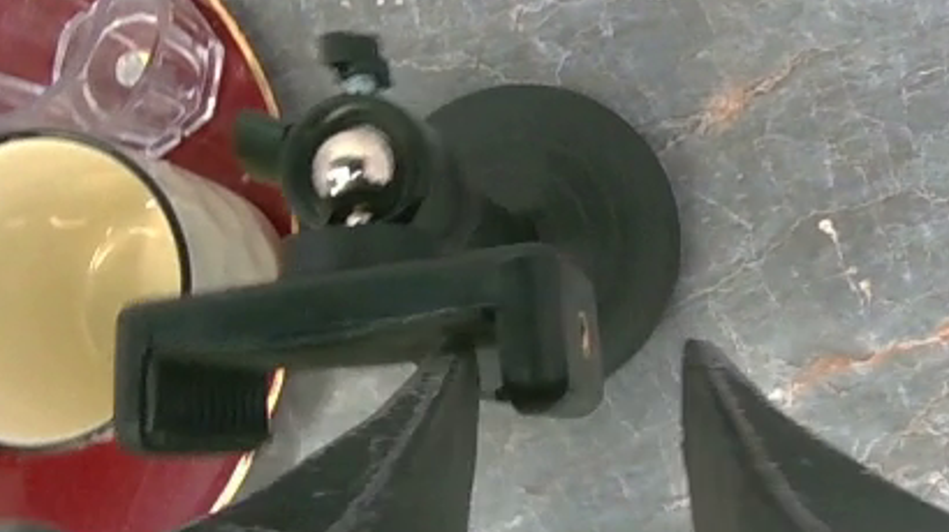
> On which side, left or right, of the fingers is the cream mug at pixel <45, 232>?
Left, that's it.
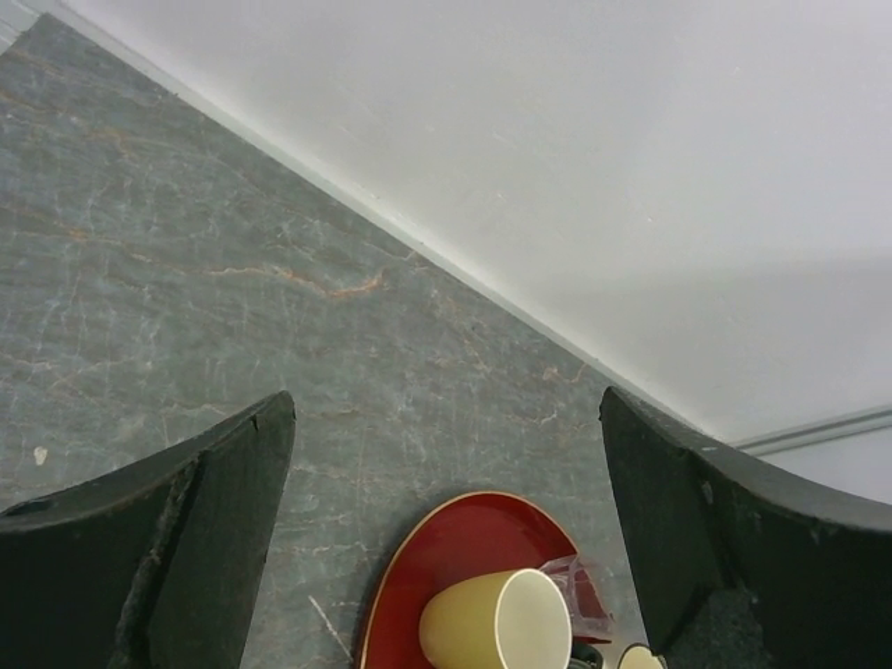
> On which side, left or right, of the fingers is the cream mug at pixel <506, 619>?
Right, that's it.
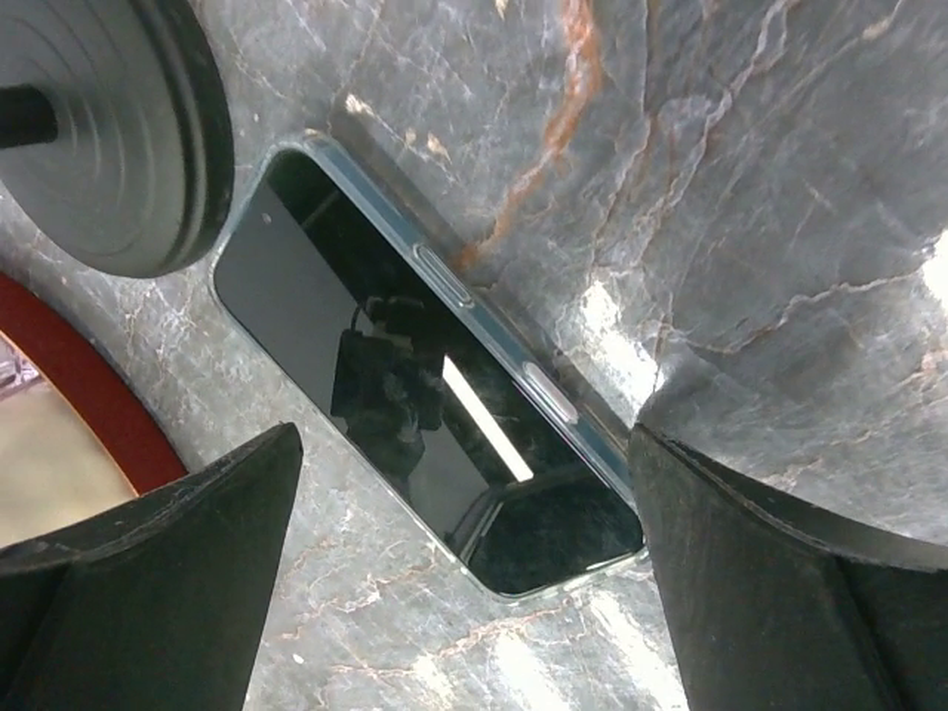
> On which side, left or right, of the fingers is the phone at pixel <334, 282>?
Left, that's it.
